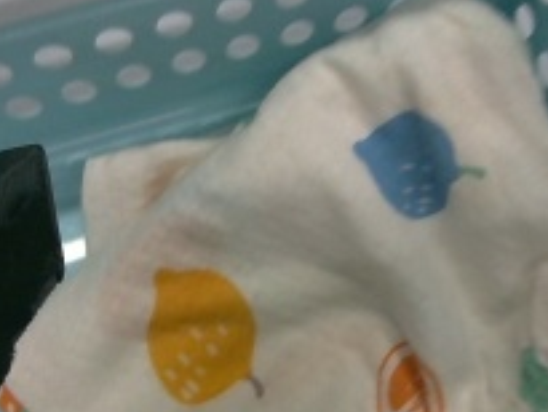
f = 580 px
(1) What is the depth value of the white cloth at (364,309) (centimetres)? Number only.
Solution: 14.3
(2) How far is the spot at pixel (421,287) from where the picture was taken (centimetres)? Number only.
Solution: 13.9
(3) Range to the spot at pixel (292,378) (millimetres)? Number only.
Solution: 142
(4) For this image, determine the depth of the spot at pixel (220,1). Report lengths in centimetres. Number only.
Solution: 14.3
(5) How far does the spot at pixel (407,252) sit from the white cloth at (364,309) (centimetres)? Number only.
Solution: 1.8
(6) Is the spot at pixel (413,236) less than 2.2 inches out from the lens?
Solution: nope
